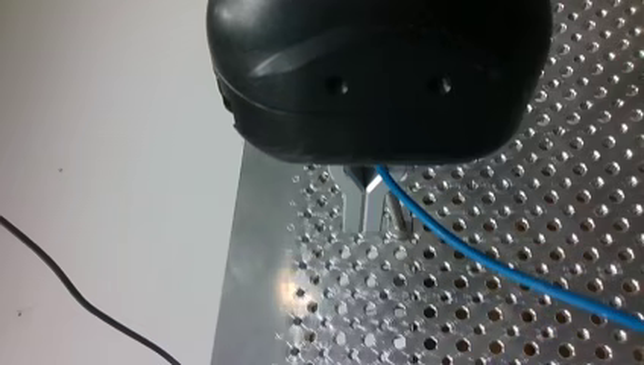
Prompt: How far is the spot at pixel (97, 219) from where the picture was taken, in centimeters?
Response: Approx. 111.4 cm

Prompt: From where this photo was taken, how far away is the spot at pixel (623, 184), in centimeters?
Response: Approx. 30.8 cm

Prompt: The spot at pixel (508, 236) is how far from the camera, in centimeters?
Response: Approx. 31.5 cm

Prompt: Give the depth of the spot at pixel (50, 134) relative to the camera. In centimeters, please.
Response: Approx. 123.1 cm

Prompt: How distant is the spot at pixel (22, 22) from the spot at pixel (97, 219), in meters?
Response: Approx. 0.874 m

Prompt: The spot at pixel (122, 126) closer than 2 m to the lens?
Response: Yes

